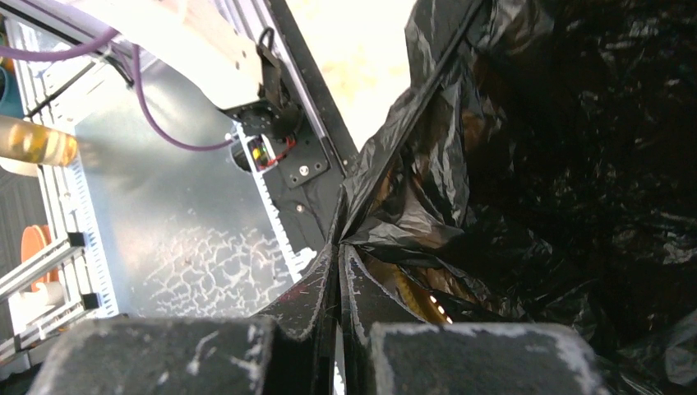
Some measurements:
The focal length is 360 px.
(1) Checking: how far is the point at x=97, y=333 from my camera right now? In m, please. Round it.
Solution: 0.03 m
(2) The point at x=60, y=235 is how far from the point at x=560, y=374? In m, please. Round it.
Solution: 0.88 m
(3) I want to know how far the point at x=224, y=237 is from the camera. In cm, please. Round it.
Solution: 55 cm
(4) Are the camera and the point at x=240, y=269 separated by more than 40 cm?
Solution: yes
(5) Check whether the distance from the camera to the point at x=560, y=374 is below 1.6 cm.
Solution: no
